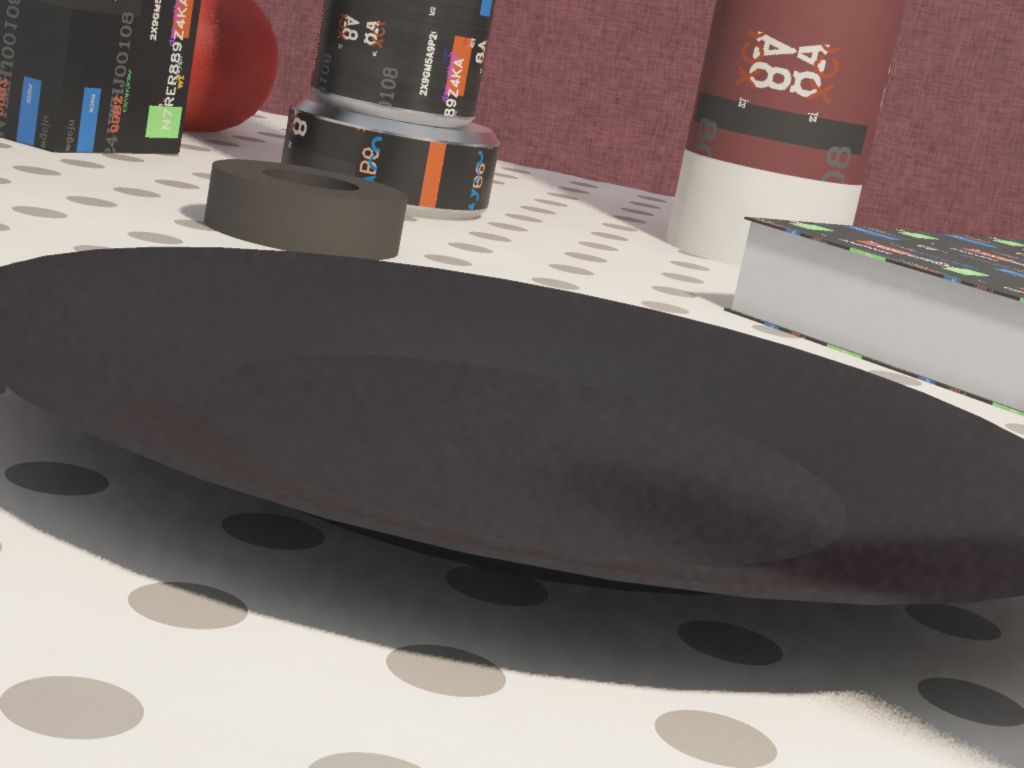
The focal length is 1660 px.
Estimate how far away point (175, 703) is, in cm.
20.0
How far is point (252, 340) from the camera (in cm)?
36.2
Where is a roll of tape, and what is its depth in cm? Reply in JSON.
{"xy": [304, 209], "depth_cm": 51.2}
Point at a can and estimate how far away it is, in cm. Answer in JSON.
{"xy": [397, 156], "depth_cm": 62.8}
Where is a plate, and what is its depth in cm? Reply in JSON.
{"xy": [521, 425], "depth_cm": 34.4}
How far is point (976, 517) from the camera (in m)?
0.31
